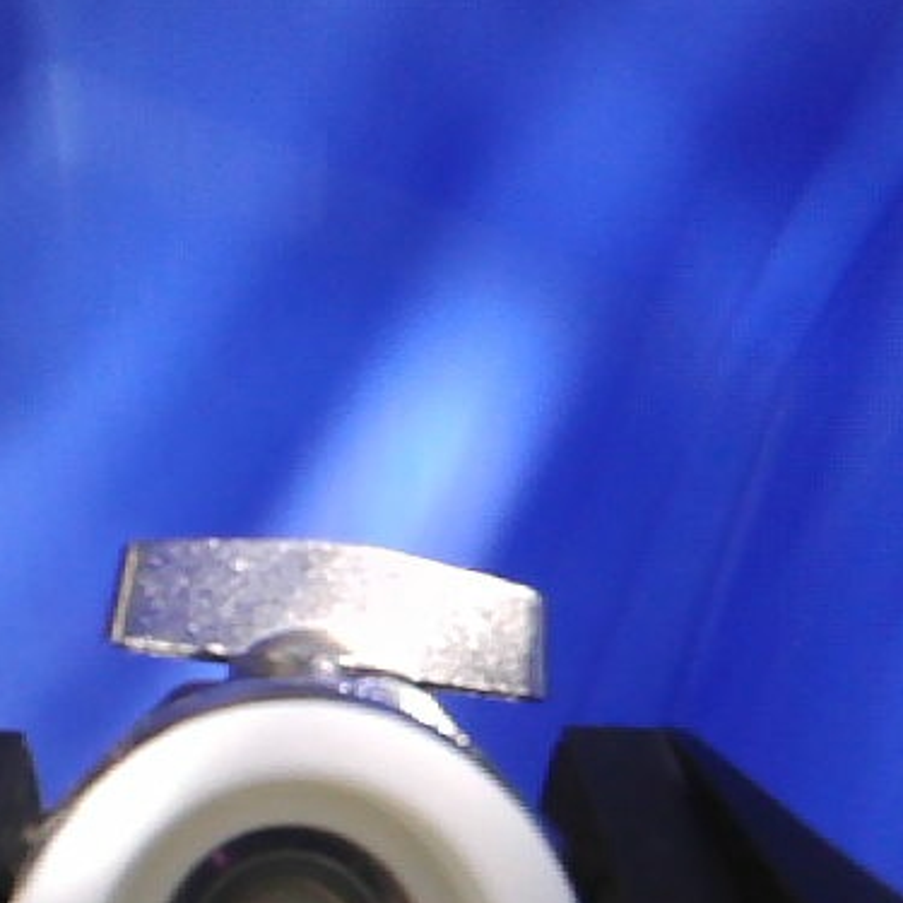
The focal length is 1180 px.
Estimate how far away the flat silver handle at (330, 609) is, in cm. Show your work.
Actual size ≈ 4.5 cm
Edges: (118, 583), (543, 636)
Apparent size = √((543 − 118)² + (636 − 583)²) = 428 px
Distance = focal length × actual size / apparent size = 1180 × 4.5 / 428 = 12.4 cm
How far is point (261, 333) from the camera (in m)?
0.402
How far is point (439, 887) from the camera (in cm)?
9.0
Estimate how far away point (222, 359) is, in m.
0.393
